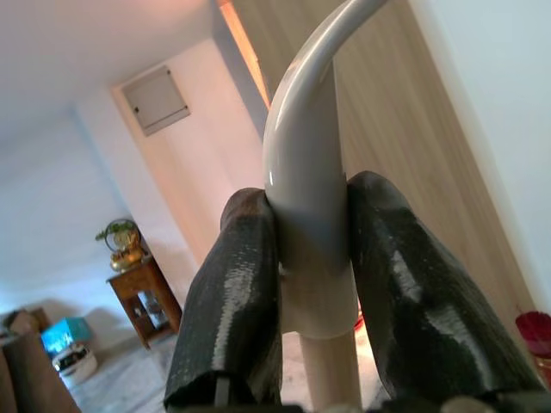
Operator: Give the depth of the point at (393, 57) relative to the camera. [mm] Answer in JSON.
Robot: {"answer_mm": 938}
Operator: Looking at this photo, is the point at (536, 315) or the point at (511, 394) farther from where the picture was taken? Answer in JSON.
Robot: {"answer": "point at (536, 315)"}
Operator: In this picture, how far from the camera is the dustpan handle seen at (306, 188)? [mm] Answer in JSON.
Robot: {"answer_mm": 80}
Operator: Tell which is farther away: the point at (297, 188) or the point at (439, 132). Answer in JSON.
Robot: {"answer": "point at (439, 132)"}
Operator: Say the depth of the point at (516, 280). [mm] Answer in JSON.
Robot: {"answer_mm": 999}
